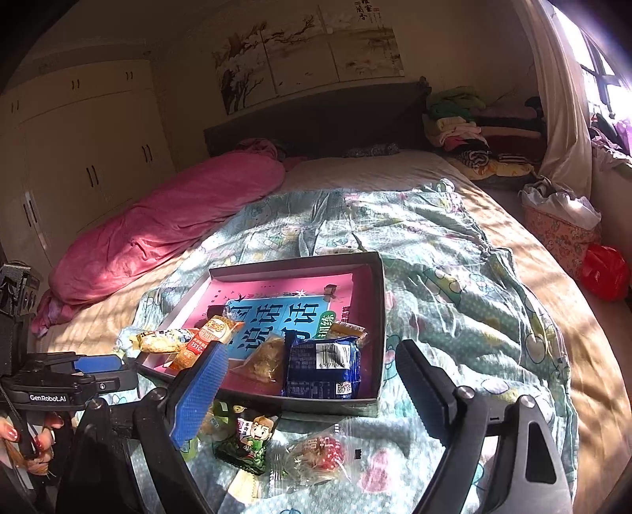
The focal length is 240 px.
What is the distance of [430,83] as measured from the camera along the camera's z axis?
4.408 ft

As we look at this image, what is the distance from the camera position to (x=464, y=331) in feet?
0.69

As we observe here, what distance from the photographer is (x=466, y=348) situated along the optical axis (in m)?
0.21

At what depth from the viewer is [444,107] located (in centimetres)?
116.0

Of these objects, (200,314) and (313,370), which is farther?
(200,314)

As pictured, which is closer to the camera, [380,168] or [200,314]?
[200,314]

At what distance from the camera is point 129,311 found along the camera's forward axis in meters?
0.42

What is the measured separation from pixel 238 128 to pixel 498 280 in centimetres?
250.4

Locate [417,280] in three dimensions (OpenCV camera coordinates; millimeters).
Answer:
(137, 5, 299)

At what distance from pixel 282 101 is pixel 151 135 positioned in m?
1.62

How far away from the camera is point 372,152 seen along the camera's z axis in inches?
61.28

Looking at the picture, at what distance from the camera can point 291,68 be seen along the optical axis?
64.45 inches

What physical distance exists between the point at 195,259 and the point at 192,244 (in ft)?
0.67

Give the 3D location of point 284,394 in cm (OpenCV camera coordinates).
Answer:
(-2.6, 10.4, 19.6)

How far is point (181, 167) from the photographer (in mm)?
2391

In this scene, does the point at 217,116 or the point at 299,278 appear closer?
the point at 299,278

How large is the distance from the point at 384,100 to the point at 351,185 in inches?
54.16
